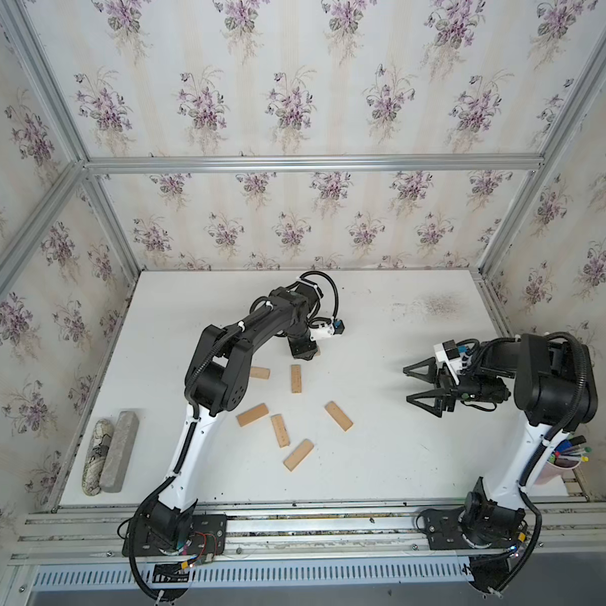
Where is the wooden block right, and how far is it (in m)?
(337, 413), 0.913 m
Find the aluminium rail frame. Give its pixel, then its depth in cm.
(592, 533), 75.2 cm
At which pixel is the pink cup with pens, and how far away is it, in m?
(567, 454), 0.766 m
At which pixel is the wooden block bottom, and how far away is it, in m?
(293, 460), 0.837 m
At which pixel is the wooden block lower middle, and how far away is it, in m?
(282, 435), 0.873 m
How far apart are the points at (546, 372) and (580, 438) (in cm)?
32.2
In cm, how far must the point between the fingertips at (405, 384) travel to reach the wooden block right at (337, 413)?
18.5
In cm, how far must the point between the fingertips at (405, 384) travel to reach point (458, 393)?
11.3
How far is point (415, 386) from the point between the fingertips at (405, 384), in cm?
14.0
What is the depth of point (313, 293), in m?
0.878
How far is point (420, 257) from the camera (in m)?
1.251
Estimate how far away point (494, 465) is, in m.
0.659
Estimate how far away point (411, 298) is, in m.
1.169
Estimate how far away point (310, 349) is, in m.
0.921
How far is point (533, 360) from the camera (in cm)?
57.0
